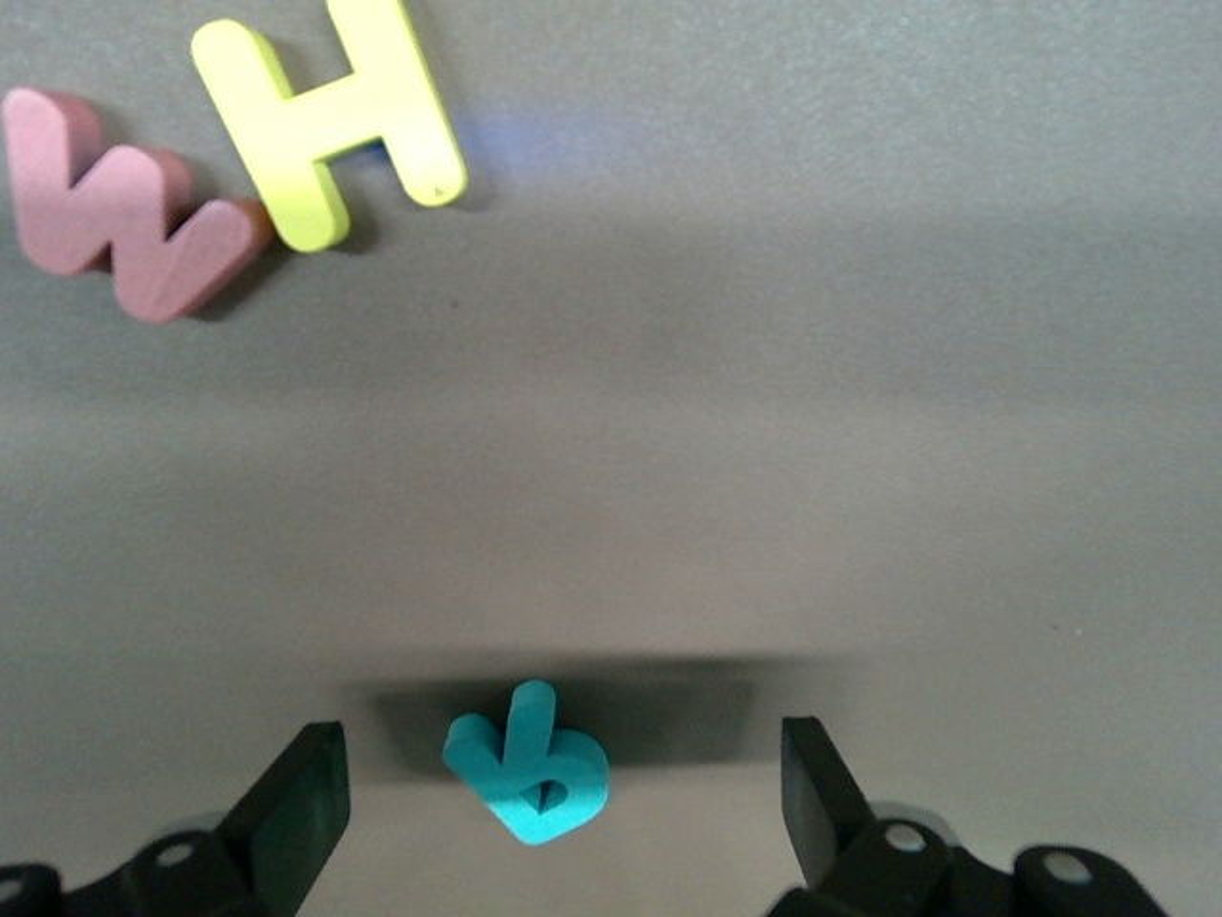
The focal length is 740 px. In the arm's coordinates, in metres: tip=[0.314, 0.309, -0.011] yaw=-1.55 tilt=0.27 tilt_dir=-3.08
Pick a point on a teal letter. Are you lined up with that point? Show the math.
Teal letter: pixel (527, 767)
Spot straight below the gripper: (566, 730)
Gap right in the image ≈ -0.008 m
Gap up in the image ≈ 0.003 m
Image right, in the arm's axes = (cos(yaw), sin(yaw)) = (cos(-1.55), sin(-1.55)) = (0.021, -1.000)
Image up, in the arm's axes = (-sin(yaw), cos(yaw)) = (1.000, 0.021)
Move = gap right * image right + gap up * image up = -0.008 * (0.021, -1.000) + 0.003 * (1.000, 0.021) = (0.003, 0.008) m
Goal = tip + move = (0.314, 0.309) + (0.003, 0.008) = (0.317, 0.317) m
Length of the move = sqrt(0.003^2 + 0.008^2) = 0.009 m
Lined up (within 0.02 m)? 0.009 < 0.02, so yes
